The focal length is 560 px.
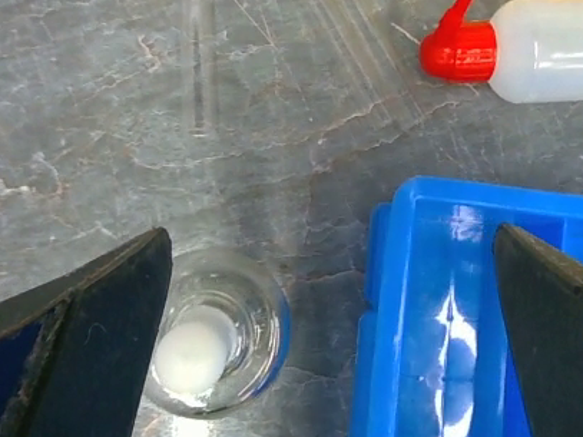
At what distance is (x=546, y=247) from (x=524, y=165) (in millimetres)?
231

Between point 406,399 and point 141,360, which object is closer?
point 141,360

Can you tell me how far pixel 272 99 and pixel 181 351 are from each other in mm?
165

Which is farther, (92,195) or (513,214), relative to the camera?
(92,195)

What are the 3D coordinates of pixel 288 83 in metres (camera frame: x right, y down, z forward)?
(-0.002, -0.080, 0.329)

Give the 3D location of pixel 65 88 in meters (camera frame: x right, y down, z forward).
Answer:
(-0.129, -0.075, 0.325)

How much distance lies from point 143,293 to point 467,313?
9.22 inches

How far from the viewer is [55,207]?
32.1cm

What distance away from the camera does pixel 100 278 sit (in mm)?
110

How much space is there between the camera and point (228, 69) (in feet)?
1.078

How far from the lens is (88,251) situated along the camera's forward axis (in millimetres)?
320

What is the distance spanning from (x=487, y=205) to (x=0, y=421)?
0.681 feet

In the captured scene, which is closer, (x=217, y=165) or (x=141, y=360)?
(x=141, y=360)

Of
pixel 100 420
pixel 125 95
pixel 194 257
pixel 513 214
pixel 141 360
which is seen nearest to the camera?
pixel 100 420

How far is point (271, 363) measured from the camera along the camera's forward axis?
271 millimetres

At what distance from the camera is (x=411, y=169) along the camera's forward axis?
328 mm

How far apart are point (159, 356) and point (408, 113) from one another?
200 millimetres

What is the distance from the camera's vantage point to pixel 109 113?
1.065 ft

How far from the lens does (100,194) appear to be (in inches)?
12.67

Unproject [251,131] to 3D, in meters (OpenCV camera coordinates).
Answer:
(-0.023, -0.051, 0.327)

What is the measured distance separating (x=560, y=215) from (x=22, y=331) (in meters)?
0.226

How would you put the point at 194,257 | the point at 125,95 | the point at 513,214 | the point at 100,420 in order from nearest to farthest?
the point at 100,420
the point at 513,214
the point at 194,257
the point at 125,95

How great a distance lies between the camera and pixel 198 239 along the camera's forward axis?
1.057ft
